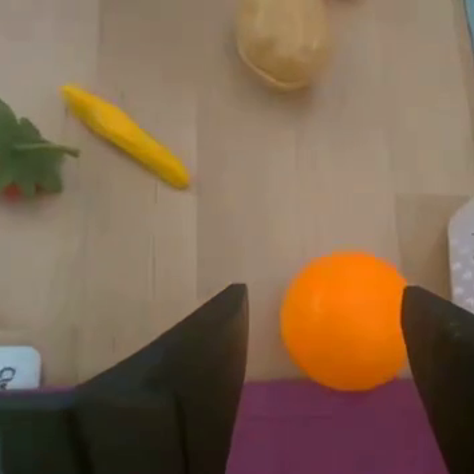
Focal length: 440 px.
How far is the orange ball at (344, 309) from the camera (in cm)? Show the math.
Actual size ≈ 5.1 cm
Edges: (344, 252), (344, 390)
Apparent size = 390 - 252 = 138 px
Depth = focal length * actual size / apparent size = 440 * 5.1 / 138 = 16.3 cm
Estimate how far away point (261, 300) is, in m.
0.192
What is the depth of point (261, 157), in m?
0.206
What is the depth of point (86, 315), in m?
0.179
